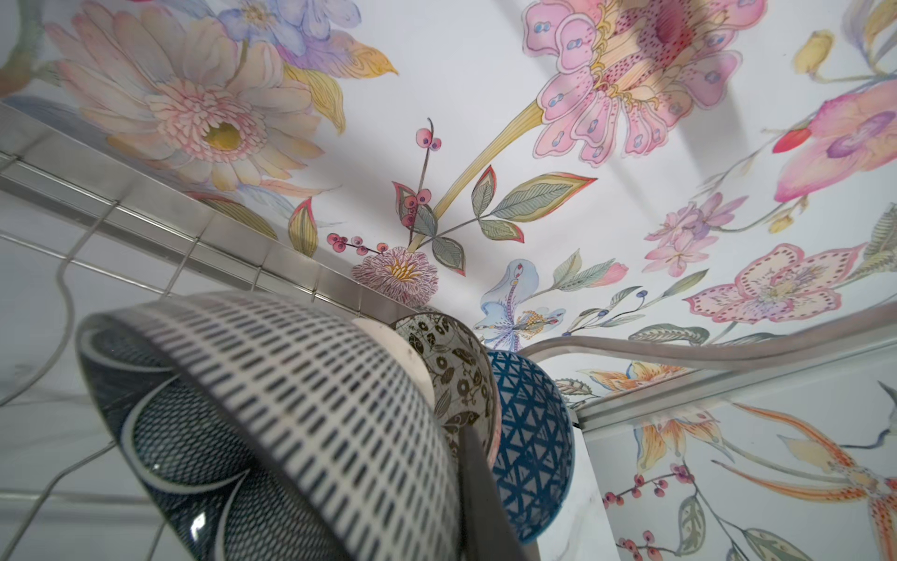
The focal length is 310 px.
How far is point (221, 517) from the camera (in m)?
0.11
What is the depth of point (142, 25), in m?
0.17
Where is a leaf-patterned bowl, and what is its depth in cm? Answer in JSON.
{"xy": [440, 337], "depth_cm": 21.8}
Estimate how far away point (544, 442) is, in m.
0.20
